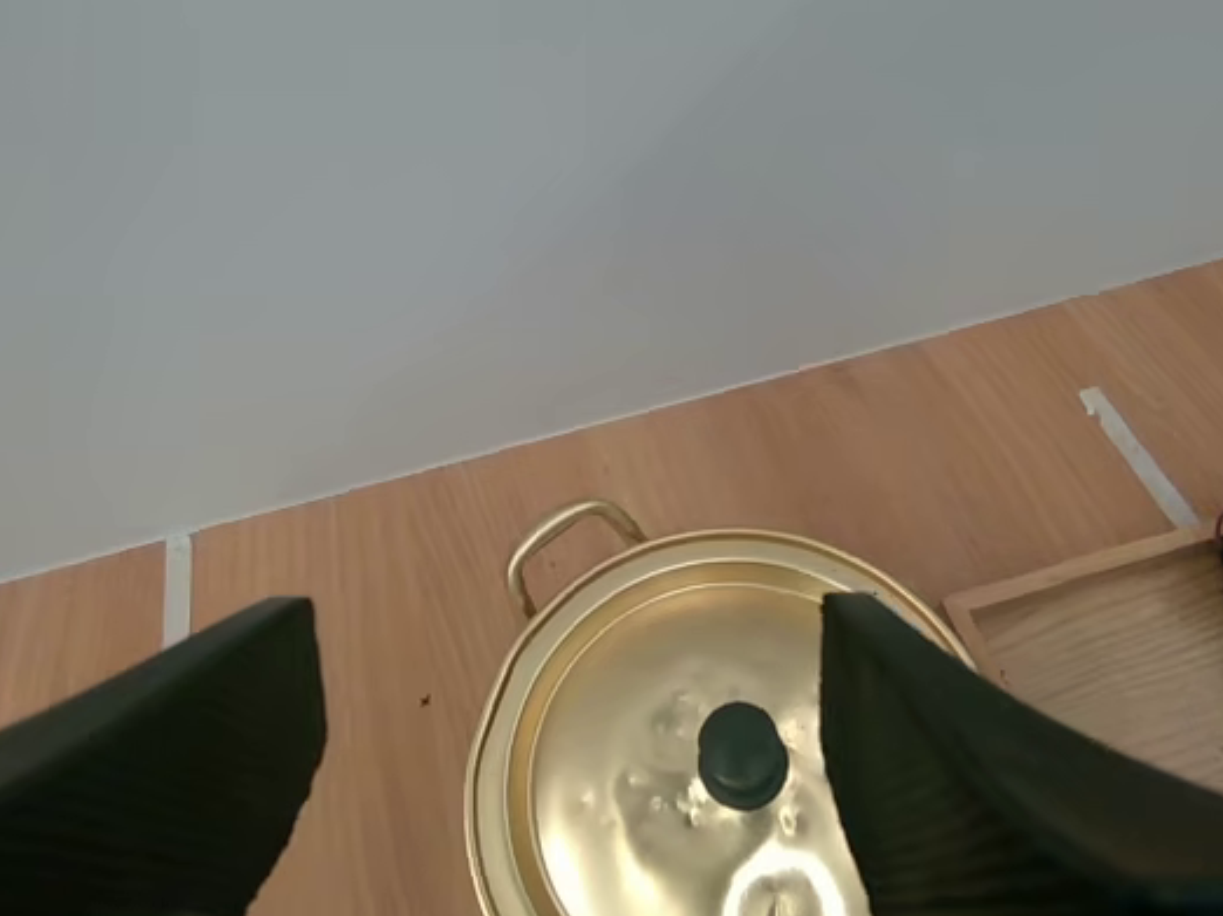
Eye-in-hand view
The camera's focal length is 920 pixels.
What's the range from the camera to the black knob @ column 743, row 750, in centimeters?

26 centimeters

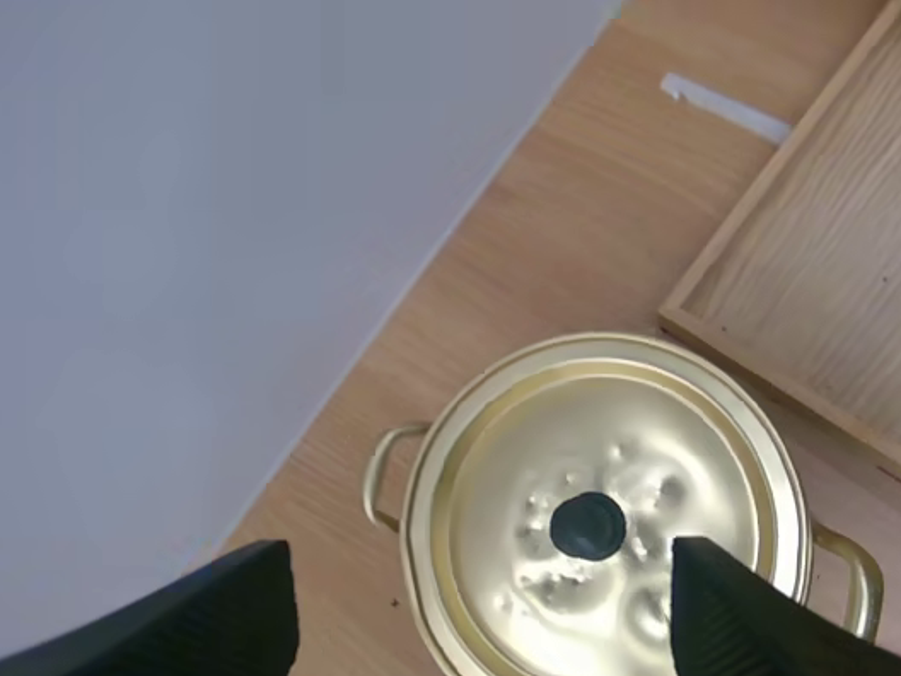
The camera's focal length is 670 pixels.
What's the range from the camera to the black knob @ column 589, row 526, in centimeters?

25 centimeters

